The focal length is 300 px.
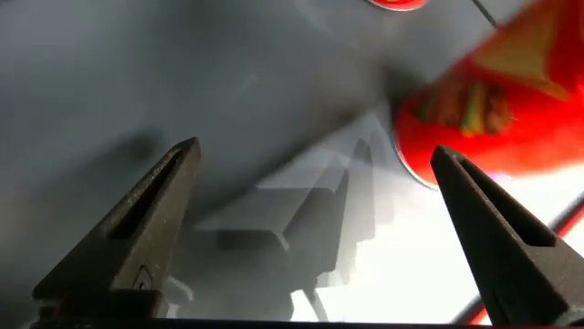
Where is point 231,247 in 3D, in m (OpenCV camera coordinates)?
(-0.033, 0.042, 0.158)

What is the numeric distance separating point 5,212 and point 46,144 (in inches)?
1.42

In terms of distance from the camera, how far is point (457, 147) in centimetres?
13.8

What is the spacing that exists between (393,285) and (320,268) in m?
0.044

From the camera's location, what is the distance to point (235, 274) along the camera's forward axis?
155 mm

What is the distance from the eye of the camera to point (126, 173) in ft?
0.506

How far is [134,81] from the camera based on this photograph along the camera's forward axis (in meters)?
0.163

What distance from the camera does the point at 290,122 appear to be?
177 mm

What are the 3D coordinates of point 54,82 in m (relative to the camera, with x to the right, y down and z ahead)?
(-0.126, -0.045, 0.155)

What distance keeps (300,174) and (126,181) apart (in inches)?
3.65

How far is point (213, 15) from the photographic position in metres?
0.180

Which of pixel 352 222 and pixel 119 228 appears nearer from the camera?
pixel 119 228

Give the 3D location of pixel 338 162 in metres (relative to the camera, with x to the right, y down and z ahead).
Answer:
(0.027, -0.003, 0.178)

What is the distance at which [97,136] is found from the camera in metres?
0.154

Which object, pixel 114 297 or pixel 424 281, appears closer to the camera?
pixel 114 297

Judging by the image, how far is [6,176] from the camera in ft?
0.469

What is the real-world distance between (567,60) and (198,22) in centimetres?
17.3

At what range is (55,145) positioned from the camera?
0.492 ft

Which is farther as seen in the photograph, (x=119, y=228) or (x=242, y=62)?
(x=242, y=62)

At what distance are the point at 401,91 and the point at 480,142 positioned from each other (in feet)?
0.259

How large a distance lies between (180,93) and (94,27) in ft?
0.196
